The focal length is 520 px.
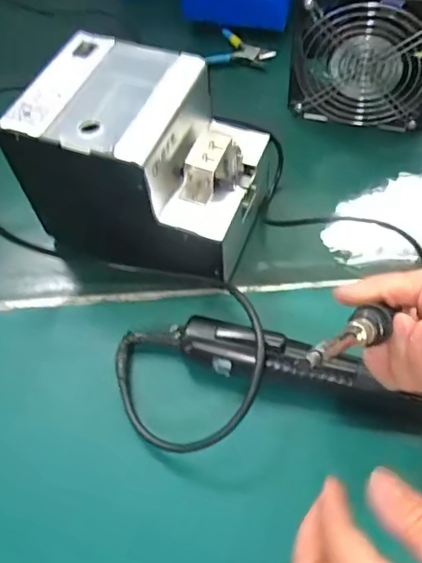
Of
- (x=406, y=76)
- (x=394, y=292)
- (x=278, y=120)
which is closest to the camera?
(x=394, y=292)

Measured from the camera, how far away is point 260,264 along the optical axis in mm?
479

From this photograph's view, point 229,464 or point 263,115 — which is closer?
point 229,464

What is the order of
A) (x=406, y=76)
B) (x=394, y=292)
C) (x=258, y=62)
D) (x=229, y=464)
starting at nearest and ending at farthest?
1. (x=394, y=292)
2. (x=229, y=464)
3. (x=406, y=76)
4. (x=258, y=62)

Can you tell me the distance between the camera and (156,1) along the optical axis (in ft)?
2.342

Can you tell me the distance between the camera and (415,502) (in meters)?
0.237

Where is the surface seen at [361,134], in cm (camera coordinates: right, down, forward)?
(16.6, -16.3, 56.1)

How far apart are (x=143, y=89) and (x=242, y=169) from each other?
0.102 m

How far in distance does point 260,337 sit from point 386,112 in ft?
1.001

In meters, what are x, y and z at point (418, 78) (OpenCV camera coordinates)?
(0.205, -0.201, 0.496)

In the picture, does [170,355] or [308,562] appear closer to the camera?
[308,562]

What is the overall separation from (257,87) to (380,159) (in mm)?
177

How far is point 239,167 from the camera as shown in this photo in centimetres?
43.1

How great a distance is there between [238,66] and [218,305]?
34.7 centimetres

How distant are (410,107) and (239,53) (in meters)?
0.229

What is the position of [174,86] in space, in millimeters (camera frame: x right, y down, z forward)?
(-29, -154, 402)

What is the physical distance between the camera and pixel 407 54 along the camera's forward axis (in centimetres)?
47.6

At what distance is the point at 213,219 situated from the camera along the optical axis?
41.1 cm

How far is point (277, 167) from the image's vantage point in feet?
1.639

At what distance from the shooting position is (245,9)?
0.629m

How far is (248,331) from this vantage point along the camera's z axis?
1.309 feet

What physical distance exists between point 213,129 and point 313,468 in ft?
0.942

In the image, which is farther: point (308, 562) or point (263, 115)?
point (263, 115)
